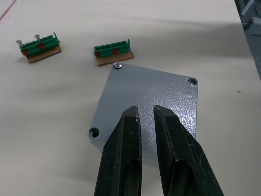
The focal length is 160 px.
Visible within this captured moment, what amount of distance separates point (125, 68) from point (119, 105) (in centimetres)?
3.5

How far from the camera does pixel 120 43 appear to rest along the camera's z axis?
0.211m

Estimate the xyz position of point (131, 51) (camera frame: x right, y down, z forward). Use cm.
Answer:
(0.1, -6.6, 22.8)

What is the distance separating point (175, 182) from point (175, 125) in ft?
0.076

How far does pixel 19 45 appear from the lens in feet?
0.646

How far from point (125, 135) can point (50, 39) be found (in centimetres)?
19.6

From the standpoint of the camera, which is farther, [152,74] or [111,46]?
[111,46]

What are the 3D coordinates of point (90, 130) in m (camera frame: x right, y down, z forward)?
(-0.028, 0.023, 0.113)

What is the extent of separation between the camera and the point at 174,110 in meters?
0.121

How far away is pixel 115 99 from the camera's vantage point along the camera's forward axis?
0.125m

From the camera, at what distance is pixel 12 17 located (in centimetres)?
25.2

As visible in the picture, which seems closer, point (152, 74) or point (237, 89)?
point (152, 74)

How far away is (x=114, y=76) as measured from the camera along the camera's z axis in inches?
5.31

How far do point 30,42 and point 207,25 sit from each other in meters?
0.272

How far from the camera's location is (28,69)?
8.09 inches

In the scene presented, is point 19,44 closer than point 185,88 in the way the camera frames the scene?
No

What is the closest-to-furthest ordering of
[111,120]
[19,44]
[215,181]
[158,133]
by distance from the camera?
1. [215,181]
2. [158,133]
3. [111,120]
4. [19,44]

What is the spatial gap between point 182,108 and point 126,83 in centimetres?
4.8

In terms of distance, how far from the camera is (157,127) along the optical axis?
0.275 feet

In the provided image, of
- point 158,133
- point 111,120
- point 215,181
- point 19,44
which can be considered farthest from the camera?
point 19,44

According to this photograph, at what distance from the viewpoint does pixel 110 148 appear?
0.065 metres

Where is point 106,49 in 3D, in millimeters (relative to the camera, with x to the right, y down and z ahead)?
(-31, -61, 205)

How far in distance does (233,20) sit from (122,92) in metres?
0.279
